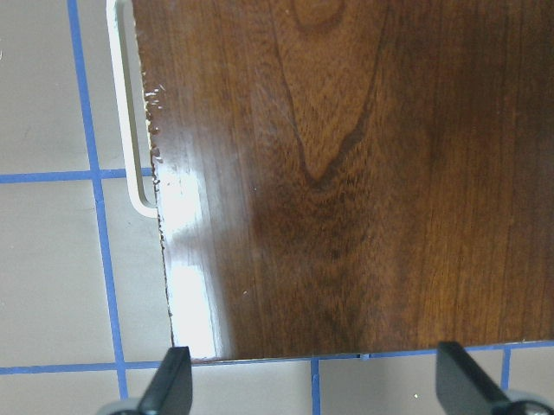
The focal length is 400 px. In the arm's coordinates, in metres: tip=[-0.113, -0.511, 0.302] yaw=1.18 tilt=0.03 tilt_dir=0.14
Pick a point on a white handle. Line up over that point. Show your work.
White handle: pixel (144, 207)
Spot straight below the gripper: (297, 277)
Error right in the picture ~ -0.111 m
Error up in the picture ~ 0.040 m
Picture right, in the arm's axes = (cos(yaw), sin(yaw)) = (cos(1.18), sin(1.18)) = (0.381, 0.925)
Picture up, in the arm's axes = (-sin(yaw), cos(yaw)) = (-0.925, 0.381)
Move = error right * picture right + error up * picture up = -0.111 * (0.381, 0.925) + 0.040 * (-0.925, 0.381) = (-0.079, -0.087) m
Target = tip + move = (-0.113, -0.511) + (-0.079, -0.087) = (-0.192, -0.598) m
Distance to move = sqrt((-0.079)**2 + (-0.087)**2) = 0.118 m
Lined up to begin with (within 0.02 m)? 0.118 >= 0.02, so no
